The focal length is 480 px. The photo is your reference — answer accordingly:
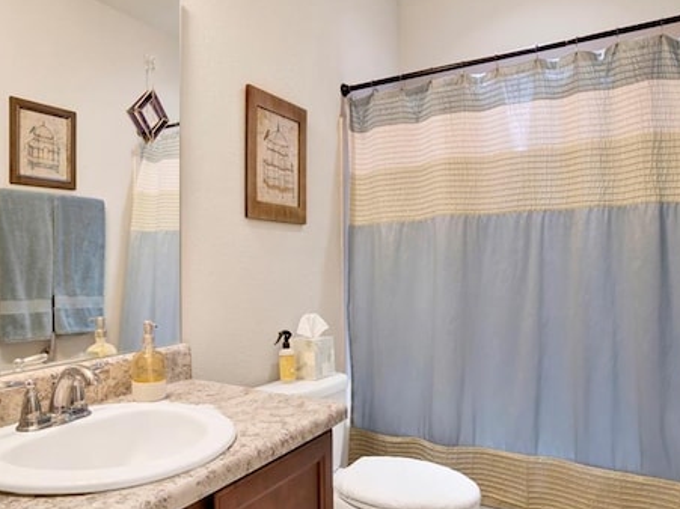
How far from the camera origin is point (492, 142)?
2026 millimetres

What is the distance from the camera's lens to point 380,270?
86.7 inches

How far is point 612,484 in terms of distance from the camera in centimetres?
178

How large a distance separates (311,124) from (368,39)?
732mm

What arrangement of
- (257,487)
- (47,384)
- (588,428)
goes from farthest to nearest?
(588,428) > (47,384) > (257,487)

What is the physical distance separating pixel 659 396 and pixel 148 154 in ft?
6.07

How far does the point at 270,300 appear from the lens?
1761mm

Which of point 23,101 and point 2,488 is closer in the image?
point 2,488

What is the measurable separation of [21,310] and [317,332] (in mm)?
996

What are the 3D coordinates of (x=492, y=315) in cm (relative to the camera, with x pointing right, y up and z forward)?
(61, -25, 199)

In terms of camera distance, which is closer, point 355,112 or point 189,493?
point 189,493

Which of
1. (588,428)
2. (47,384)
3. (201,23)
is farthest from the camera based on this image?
(588,428)

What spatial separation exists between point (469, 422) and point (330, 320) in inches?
28.4

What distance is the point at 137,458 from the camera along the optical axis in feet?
3.22

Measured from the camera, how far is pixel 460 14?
2643 mm

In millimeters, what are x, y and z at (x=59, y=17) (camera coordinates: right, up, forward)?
(-665, 561, 1117)

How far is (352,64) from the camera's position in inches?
91.7

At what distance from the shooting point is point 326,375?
1.78 meters

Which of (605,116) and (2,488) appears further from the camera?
(605,116)

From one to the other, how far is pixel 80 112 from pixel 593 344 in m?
1.84

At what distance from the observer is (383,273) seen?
2196 mm

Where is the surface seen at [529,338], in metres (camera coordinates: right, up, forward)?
(0.74, -0.33, 1.92)

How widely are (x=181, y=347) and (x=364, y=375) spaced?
109 centimetres
